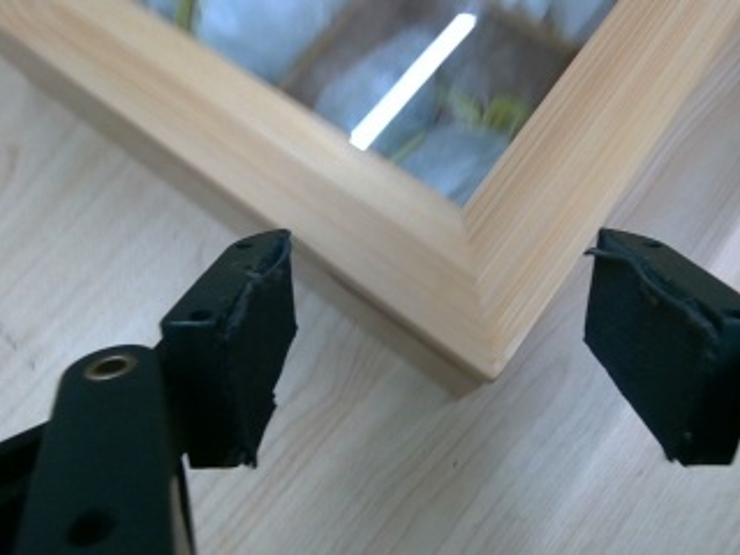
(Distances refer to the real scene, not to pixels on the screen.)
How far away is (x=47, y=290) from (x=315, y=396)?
0.112 meters

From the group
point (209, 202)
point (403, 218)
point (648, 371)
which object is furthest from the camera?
point (209, 202)

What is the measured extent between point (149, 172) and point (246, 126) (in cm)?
11.4

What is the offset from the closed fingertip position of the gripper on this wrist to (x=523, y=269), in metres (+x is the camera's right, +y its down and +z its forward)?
(0.020, 0.003, -0.003)

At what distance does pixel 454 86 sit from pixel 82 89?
9.7 cm

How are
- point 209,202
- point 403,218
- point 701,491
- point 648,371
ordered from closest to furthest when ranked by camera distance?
point 648,371 < point 403,218 < point 701,491 < point 209,202

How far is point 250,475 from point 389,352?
0.062 meters

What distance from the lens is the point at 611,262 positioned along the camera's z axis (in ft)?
0.299

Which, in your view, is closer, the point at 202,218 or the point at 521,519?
the point at 521,519

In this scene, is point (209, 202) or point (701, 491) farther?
point (209, 202)

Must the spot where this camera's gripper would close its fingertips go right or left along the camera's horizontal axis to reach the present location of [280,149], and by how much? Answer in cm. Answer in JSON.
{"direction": "left", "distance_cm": 3.2}

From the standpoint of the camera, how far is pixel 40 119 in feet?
0.729

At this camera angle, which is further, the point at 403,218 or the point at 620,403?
the point at 620,403

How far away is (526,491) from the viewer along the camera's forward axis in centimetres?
16.0

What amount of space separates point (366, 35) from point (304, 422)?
12.4 centimetres

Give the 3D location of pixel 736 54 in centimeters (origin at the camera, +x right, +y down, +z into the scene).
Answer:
(15.2, -9.3, 19.6)

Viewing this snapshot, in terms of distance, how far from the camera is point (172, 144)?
0.387 ft

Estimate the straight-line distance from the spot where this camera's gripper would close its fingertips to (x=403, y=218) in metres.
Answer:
0.010

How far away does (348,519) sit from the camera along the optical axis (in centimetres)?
16.4

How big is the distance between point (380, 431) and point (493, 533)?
0.159 feet

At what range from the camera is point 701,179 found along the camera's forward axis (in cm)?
18.3

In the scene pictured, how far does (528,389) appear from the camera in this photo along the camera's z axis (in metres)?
0.169

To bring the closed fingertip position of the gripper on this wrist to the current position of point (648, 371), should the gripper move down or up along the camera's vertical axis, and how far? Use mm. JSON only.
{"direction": "down", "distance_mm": 21}

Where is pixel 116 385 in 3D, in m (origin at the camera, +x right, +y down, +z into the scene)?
(-0.034, 0.014, 0.070)

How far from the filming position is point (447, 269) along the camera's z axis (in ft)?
0.346

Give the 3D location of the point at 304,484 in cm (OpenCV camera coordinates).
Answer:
(-2.2, 6.9, 16.9)

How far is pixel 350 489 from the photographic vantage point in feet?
0.547
